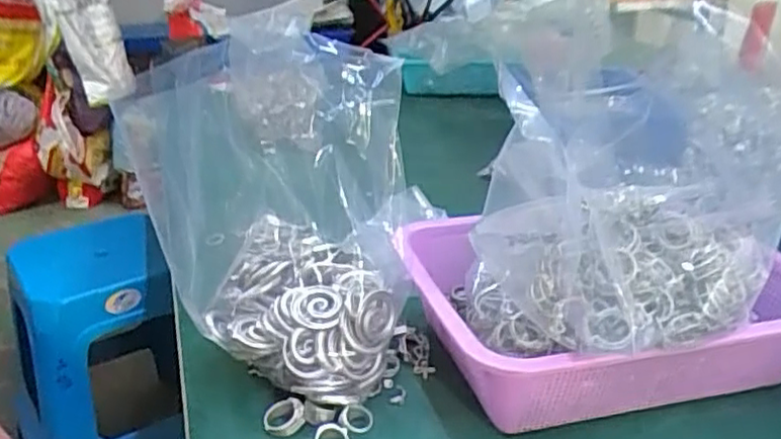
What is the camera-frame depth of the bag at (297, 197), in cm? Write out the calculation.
Edge pixels: (317, 34), (319, 403)
Physical span across the line of sight ≈ 27.0 cm
Span in the image = √((319 - 317)² + (403 - 34)²) = 369 px
Focal length ≈ 690 px
Distance = focal length · physical span / span in the image = 690 · 27.0 / 369 = 50.5 cm
